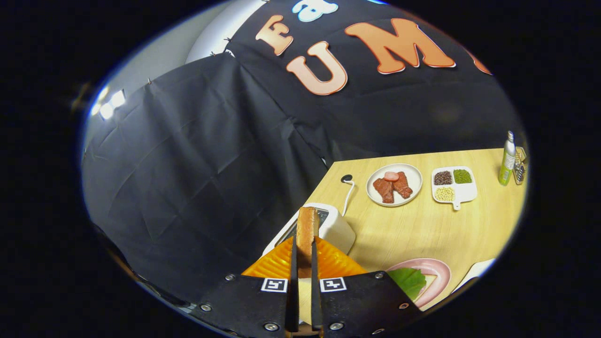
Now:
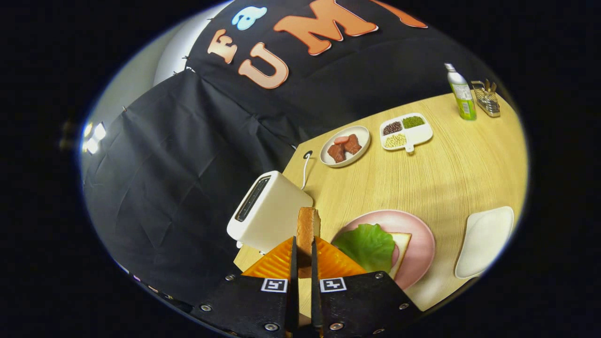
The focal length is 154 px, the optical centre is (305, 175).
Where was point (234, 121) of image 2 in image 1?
[268, 120]
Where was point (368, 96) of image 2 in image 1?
[420, 130]
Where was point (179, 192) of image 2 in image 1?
[192, 187]
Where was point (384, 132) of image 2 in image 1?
[435, 181]
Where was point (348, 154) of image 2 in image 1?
[397, 194]
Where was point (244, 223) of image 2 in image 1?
hidden
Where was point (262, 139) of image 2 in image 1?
[293, 146]
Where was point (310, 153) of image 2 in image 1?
[349, 177]
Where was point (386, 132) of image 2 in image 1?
[437, 181]
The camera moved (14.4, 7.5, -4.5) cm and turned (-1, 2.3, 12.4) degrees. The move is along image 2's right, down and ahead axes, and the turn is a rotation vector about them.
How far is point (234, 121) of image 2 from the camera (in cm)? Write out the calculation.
In image 1: (268, 120)
Lens distortion: too large to triangulate
Depth by eye: about 94.4 cm
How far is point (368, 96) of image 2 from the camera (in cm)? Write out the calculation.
In image 1: (420, 130)
Lens distortion: too large to triangulate
Depth by eye: about 58.5 cm
